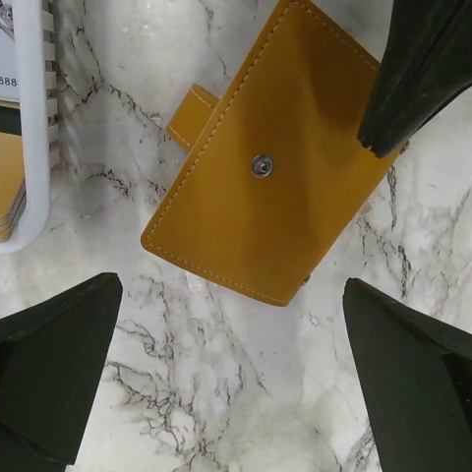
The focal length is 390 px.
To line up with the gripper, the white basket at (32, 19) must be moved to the right in this image.
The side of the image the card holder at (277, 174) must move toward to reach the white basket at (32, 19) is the left.
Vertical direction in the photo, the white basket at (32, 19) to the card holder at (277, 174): down.
